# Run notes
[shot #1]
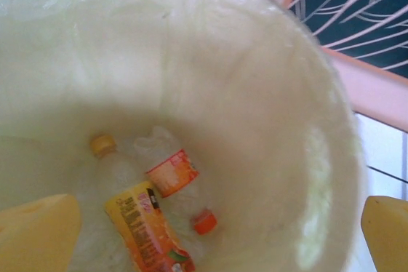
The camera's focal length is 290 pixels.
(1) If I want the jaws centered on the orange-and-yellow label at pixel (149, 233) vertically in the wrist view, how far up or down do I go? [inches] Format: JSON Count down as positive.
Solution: {"down_in": 8.3}
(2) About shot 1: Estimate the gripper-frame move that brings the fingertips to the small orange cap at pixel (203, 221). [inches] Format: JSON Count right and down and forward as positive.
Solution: {"right_in": -0.8, "down_in": 9.2, "forward_in": 7.9}
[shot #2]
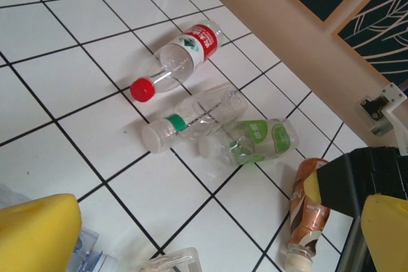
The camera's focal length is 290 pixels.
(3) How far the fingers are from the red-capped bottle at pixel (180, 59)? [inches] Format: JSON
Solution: {"answer_in": 14.7}
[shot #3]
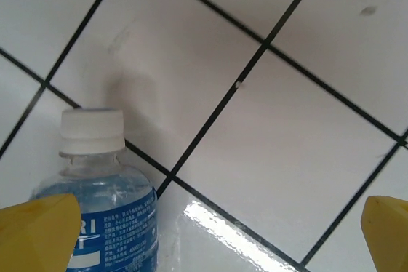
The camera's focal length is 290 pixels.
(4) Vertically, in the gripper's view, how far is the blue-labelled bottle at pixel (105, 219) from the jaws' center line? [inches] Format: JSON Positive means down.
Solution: {"down_in": 1.1}
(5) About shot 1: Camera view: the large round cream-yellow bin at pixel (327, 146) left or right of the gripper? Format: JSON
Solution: {"answer": "right"}
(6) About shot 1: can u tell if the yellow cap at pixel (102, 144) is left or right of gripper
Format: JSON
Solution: {"answer": "left"}
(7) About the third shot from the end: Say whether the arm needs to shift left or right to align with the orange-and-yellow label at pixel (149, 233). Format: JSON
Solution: {"answer": "left"}
